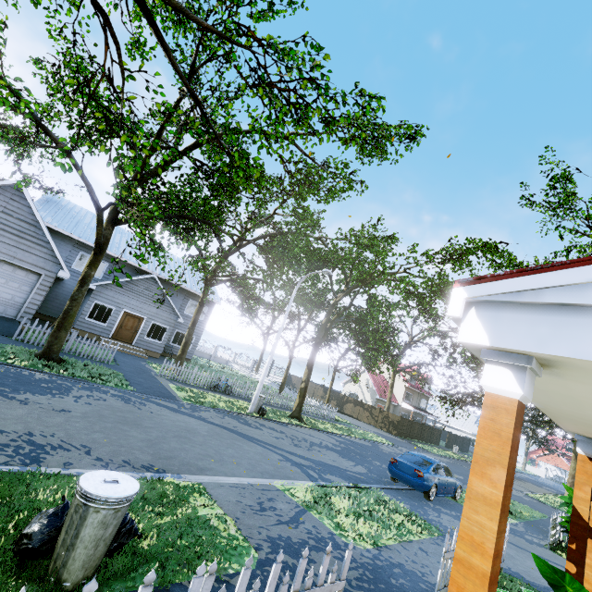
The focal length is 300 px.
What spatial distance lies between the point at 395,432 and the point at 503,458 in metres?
37.2

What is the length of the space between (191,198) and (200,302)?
827 cm

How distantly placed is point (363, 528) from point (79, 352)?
47.5 ft

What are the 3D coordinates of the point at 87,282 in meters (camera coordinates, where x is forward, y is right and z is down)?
(12.24, -8.63, -0.55)

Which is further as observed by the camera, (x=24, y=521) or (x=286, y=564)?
(x=286, y=564)

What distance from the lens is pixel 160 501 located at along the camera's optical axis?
17.3 ft

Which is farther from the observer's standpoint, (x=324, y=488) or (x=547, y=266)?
(x=324, y=488)

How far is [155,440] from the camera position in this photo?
8.02 metres

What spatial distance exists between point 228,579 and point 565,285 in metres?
5.16

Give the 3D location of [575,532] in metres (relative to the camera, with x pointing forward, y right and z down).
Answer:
(3.07, 2.90, 2.45)

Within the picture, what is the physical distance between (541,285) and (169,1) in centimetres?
656

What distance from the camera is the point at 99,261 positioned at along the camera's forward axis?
12523mm

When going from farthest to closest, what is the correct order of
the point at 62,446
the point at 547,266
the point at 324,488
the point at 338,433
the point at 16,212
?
the point at 338,433, the point at 16,212, the point at 324,488, the point at 62,446, the point at 547,266

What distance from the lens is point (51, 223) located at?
20750 millimetres

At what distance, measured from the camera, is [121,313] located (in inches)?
843

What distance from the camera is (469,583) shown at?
3.82 ft

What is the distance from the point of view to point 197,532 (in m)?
4.76

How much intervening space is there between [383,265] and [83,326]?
64.9 feet

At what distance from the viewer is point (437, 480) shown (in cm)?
1204

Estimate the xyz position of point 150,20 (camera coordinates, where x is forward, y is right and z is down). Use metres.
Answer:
(4.75, -2.34, -4.41)

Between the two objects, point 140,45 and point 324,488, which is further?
point 140,45

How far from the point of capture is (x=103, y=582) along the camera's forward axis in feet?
10.9

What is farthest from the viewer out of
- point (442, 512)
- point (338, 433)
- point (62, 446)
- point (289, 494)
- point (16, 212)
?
point (338, 433)
